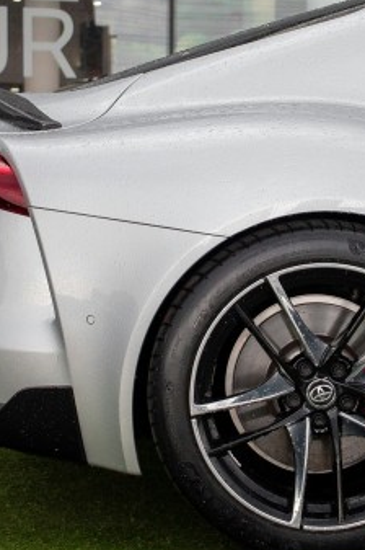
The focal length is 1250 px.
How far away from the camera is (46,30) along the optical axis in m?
9.83

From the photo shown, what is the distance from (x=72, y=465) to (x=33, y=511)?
0.48 m

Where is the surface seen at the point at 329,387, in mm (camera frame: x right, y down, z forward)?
(321, 244, 2721)

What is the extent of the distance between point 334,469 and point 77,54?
7532mm

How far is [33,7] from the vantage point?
9.80 meters

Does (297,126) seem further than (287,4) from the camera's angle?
No

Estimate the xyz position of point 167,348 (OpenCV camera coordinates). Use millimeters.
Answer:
(-33, 155, 2655)

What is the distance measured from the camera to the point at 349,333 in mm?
2737

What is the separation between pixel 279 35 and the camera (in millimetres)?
2954

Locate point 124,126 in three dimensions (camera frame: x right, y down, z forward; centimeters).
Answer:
(-13, -33, 279)

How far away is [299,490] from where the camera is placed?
2692 mm

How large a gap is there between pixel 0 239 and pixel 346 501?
95 cm

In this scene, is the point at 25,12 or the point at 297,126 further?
the point at 25,12

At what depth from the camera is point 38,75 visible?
9.79 metres

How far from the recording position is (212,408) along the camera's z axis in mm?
2678

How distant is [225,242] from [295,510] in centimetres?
59

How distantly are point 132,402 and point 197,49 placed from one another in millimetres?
937

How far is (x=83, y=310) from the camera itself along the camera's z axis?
2650 millimetres

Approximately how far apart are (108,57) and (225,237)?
7.51 metres

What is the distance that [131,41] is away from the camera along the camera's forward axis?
394 inches

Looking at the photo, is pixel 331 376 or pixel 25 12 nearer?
pixel 331 376
